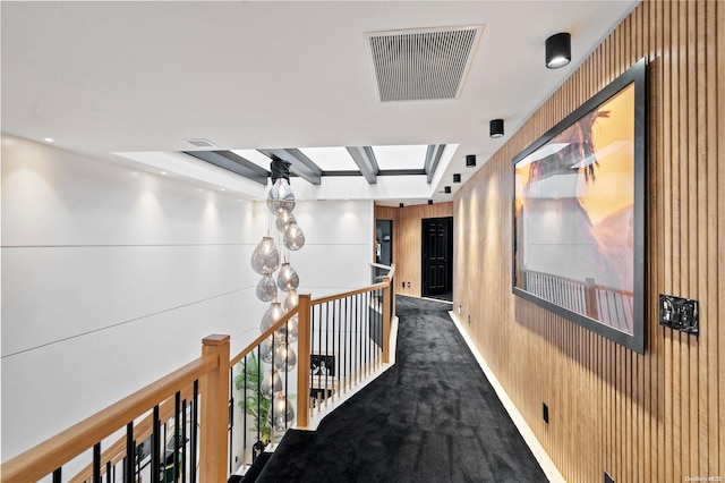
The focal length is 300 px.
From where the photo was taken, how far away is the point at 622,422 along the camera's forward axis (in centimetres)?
137

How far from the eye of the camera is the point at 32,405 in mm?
2584

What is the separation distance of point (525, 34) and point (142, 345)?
4879 mm

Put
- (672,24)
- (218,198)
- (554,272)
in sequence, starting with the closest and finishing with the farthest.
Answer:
(672,24)
(554,272)
(218,198)

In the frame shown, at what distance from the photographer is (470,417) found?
2582mm

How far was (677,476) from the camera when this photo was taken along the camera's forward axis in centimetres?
108

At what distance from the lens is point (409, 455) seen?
215 centimetres

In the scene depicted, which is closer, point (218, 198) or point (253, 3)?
point (253, 3)

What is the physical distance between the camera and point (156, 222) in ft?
13.6

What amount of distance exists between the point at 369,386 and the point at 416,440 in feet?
3.05

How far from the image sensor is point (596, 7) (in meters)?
1.25

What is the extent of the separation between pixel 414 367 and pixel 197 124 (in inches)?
135

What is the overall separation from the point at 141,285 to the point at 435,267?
6.80 meters

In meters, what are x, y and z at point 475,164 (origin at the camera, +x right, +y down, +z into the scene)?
(1.36, -0.92, 3.56)

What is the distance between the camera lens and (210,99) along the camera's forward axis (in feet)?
6.63

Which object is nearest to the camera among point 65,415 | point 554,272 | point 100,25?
point 100,25

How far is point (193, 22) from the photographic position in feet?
4.29

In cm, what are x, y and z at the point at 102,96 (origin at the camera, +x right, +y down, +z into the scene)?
(-172, -95, 195)

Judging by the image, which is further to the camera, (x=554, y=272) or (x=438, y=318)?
(x=438, y=318)

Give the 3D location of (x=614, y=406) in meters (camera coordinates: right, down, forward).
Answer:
(1.21, 0.79, 1.42)

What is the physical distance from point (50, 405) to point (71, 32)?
3204 mm

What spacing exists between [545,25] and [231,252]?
5.92m
